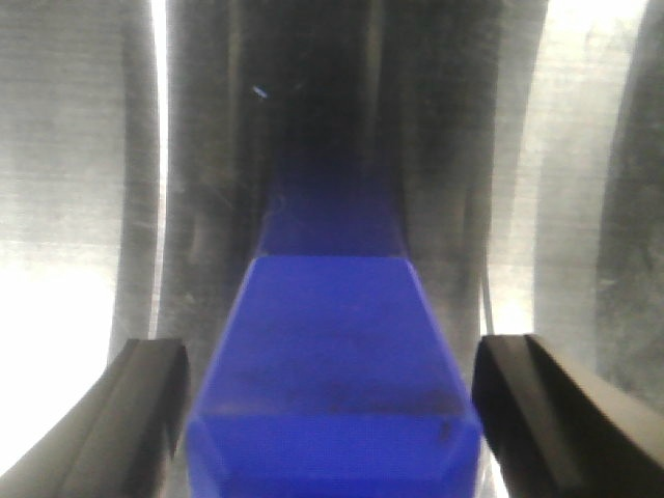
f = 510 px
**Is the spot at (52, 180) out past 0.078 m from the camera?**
yes

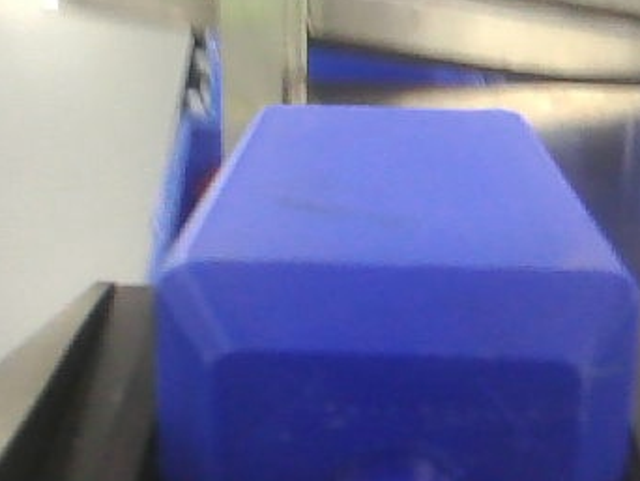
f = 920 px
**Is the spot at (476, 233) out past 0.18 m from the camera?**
no

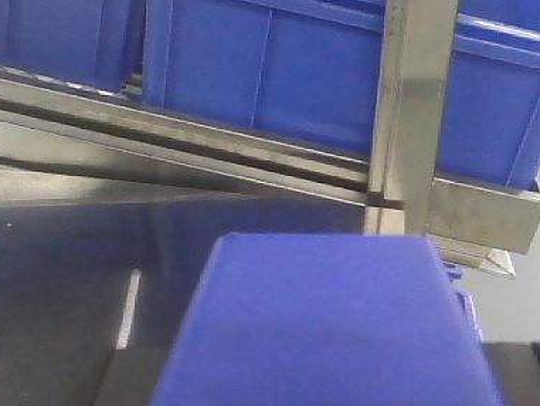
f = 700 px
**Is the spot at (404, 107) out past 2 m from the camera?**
no

